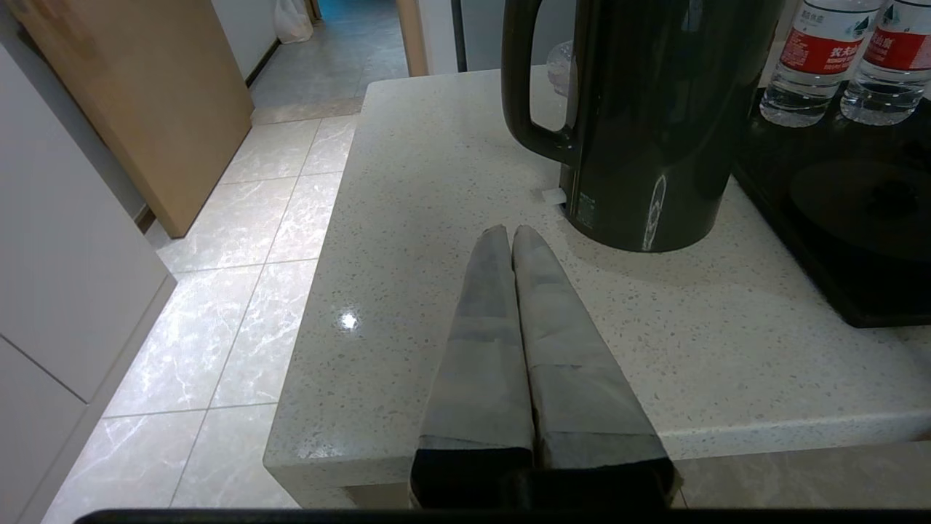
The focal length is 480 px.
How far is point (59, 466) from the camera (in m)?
1.188
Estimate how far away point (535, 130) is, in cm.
36.8
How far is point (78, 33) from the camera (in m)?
1.503
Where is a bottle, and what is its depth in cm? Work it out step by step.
Location: (832, 22)
Edge pixels: (786, 41), (845, 70)
Size in pixels = √((845 − 786)² + (70 − 41)²) = 66 px
Real size ≈ 6.4 cm
Depth = focal length × real size / size in pixels = 480 × 6.4 / 66 = 46.5 cm
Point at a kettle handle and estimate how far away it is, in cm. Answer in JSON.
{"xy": [548, 143], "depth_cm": 37.7}
